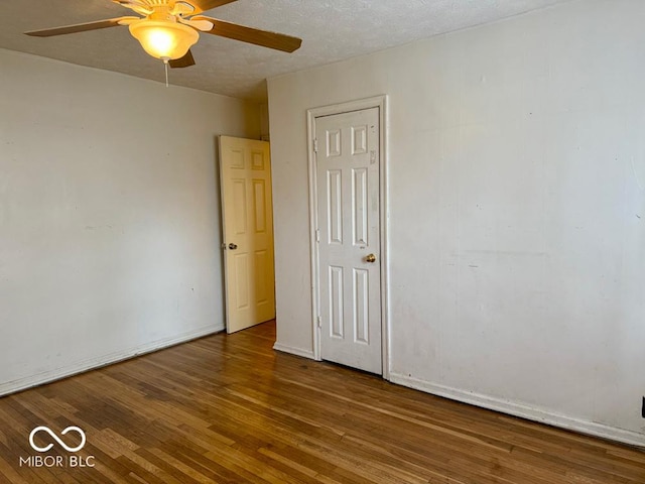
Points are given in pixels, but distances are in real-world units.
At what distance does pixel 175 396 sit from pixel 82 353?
41.3 inches

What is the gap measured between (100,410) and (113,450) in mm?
549

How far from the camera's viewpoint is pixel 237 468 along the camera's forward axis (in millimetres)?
2195

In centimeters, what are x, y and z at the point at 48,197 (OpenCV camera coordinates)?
(-210, -34, 324)

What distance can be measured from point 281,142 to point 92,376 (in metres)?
2.49

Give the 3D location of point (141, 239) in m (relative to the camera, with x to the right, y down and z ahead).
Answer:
(-1.64, -0.02, 3.84)

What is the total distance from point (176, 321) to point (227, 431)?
6.07 feet

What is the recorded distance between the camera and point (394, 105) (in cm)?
304

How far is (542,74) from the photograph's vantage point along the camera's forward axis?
2.46 metres

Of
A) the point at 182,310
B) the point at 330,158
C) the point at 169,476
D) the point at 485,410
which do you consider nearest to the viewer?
the point at 169,476

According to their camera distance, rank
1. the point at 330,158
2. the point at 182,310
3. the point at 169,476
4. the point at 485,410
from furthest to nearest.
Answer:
1. the point at 182,310
2. the point at 330,158
3. the point at 485,410
4. the point at 169,476

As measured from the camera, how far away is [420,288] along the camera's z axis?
304 centimetres

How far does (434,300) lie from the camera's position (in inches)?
117

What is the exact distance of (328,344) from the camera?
3.62 m

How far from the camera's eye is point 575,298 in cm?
246

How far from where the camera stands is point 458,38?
273 cm

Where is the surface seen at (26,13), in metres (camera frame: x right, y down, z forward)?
(-1.67, -1.29, 2.38)

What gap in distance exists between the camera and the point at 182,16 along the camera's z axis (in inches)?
70.2

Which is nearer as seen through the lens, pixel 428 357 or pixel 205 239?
pixel 428 357

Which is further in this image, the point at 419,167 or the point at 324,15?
the point at 419,167

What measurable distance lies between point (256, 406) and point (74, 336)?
5.59 ft

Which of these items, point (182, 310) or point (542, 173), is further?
point (182, 310)

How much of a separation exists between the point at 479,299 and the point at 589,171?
100 cm
